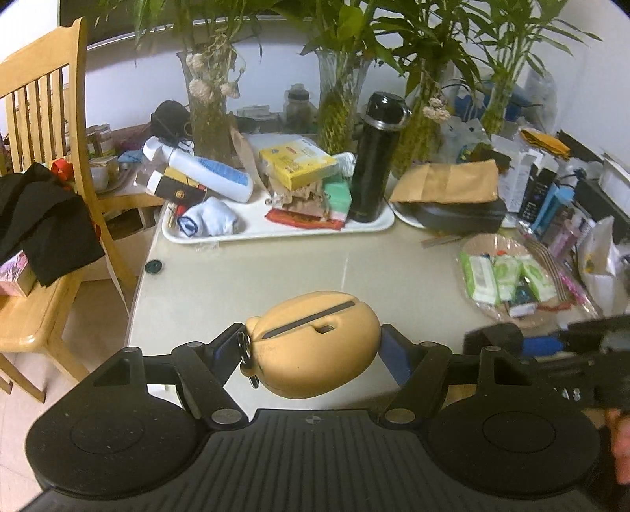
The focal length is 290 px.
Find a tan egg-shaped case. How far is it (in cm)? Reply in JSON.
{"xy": [311, 344], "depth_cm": 12.2}
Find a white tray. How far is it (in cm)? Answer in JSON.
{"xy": [252, 214], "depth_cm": 52.4}
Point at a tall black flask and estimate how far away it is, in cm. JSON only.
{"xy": [388, 114], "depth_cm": 39.1}
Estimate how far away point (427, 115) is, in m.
0.454
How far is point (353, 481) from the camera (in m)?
0.042
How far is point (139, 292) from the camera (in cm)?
38.0
